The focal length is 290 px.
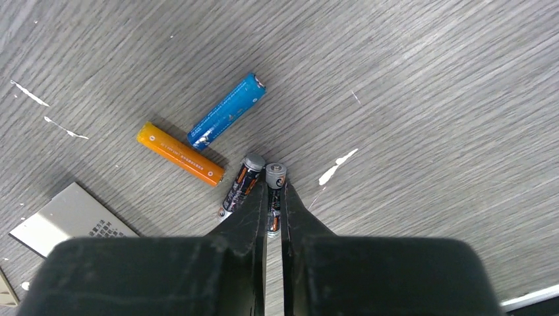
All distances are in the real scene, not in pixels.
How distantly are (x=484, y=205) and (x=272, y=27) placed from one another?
0.142m

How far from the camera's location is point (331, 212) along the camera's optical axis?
0.516 feet

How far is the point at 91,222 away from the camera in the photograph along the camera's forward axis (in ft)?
0.492

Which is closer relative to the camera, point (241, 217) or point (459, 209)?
point (241, 217)

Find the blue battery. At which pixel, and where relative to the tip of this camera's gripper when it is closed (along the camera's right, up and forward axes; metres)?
(226, 110), offset (-0.020, 0.037, -0.027)

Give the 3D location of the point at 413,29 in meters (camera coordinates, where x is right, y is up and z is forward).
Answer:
(0.053, 0.051, 0.113)

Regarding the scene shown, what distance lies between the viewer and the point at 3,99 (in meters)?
0.134

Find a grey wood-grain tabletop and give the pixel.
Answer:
[429,99]

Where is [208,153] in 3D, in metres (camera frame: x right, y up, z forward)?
(-0.036, 0.003, 0.143)

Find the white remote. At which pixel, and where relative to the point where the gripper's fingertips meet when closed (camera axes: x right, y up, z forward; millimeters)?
(66, 220), offset (-103, -14, -10)

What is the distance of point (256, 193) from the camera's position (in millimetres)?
127

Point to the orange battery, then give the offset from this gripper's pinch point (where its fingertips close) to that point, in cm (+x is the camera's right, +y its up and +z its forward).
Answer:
(179, 155), offset (-4.5, 1.9, -1.6)

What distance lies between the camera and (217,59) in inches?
4.77

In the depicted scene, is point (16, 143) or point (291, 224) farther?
point (16, 143)

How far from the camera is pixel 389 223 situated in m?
0.159

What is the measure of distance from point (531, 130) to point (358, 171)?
0.263ft

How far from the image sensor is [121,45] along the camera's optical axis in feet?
0.393

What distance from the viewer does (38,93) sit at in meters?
0.132

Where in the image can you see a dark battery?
(275, 174)

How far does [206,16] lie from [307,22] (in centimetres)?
4.0

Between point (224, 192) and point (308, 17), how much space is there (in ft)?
0.311

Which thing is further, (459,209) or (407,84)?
(459,209)
